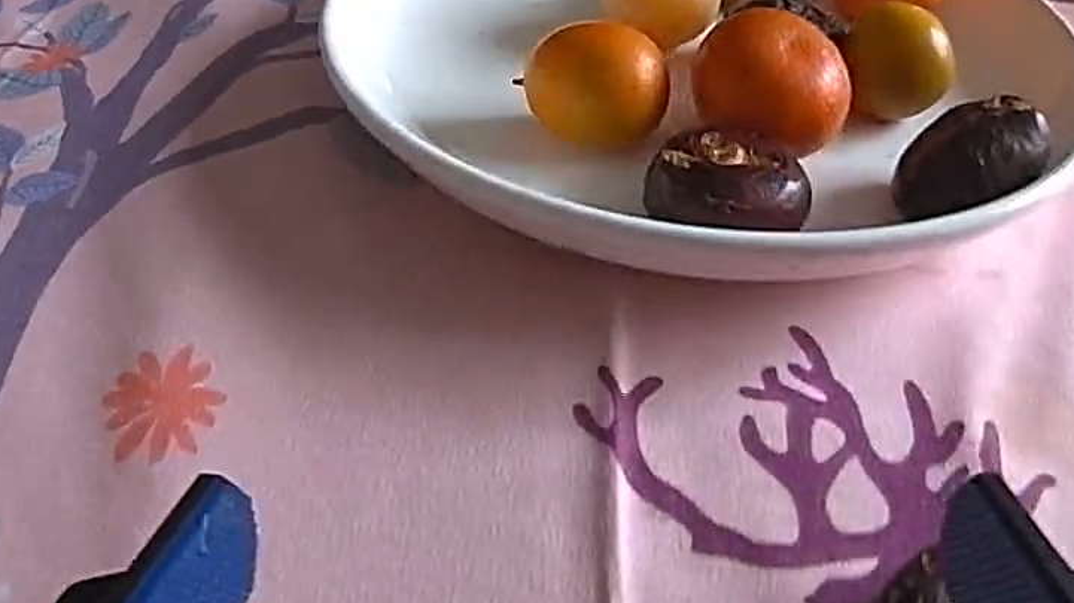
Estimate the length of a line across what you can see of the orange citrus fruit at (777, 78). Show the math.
Physical size ≈ 4.5 cm
Edge pixels: (699, 52), (850, 103)
Apparent size = sqrt((850 - 699)^2 + (103 - 52)^2) = 159 px
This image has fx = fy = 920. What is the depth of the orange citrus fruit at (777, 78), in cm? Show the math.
Distance = focal length * physical size / apparent size = 920 * 4.5 / 159 = 26.0 cm
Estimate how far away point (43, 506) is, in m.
0.17
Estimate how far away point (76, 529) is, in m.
0.17
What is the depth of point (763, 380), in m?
0.21
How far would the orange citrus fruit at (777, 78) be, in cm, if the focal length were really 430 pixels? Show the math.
Distance = focal length * physical size / apparent size = 430 * 4.5 / 159 = 12.2 cm
